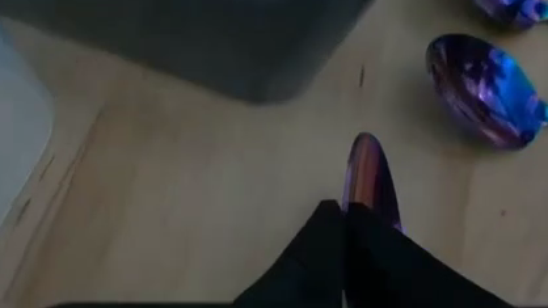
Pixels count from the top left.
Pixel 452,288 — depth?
6.1 centimeters
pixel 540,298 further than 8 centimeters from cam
Yes
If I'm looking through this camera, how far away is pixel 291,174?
15.1 centimeters
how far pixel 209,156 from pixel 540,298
13.1 centimeters
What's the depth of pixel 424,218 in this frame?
15.1 centimeters
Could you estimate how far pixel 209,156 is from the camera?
15.0 centimeters
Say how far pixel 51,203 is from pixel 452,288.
12.6 centimeters
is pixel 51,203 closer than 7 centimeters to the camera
No
